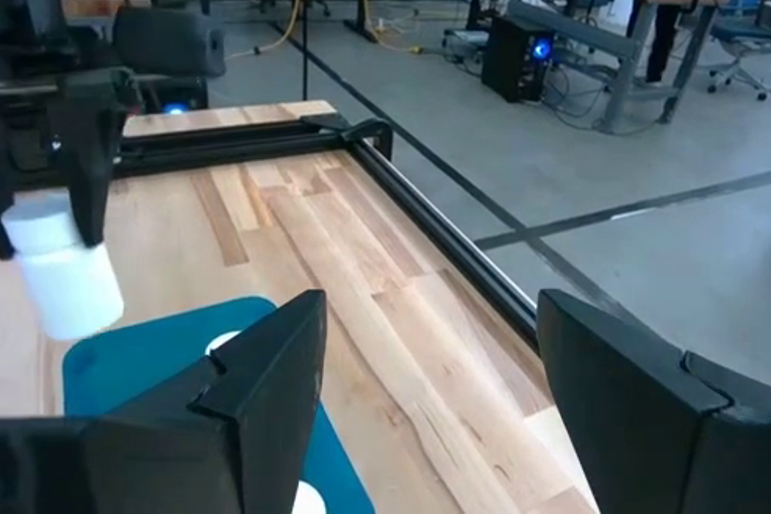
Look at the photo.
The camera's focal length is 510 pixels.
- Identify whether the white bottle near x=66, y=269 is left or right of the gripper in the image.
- Left.
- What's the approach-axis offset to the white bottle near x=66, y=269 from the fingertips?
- Roughly 13.0 cm.
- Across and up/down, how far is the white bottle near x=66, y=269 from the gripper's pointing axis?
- 17.4 cm to the left, then 5.0 cm down.
